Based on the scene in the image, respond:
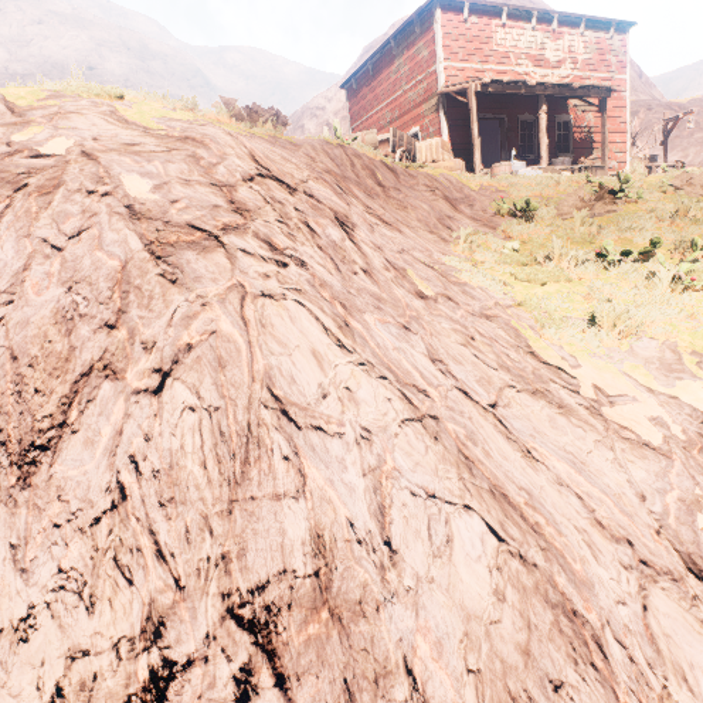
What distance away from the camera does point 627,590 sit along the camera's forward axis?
245 centimetres

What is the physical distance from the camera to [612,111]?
1975cm

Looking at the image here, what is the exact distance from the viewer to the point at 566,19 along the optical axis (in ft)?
58.9

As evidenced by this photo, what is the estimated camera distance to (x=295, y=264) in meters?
3.08

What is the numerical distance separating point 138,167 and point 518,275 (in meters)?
4.39

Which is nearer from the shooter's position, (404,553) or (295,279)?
(404,553)

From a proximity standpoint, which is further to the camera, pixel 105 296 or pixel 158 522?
pixel 105 296

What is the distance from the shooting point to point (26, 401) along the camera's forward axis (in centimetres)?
220

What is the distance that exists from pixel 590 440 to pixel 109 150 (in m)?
4.24

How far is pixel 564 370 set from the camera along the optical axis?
12.6 feet

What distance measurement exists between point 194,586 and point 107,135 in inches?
151

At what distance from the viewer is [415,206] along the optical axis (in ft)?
25.7

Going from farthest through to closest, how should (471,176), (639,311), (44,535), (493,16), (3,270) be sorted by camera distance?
(493,16) → (471,176) → (639,311) → (3,270) → (44,535)

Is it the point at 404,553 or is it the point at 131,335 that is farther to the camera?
the point at 131,335

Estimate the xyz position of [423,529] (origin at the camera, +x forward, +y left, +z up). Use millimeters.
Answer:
(2223, -343, -852)

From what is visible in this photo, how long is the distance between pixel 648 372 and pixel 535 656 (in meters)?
2.74

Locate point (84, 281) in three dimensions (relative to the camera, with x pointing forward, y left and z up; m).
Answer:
(2.49, 1.49, 0.39)

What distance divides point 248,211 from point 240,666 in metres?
2.74

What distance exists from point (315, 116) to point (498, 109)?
50.7 meters

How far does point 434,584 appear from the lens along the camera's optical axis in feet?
6.99

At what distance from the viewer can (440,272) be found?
487 cm

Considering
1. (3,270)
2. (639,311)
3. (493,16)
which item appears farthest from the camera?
(493,16)

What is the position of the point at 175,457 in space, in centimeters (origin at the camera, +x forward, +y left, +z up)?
(210, 81, -48)
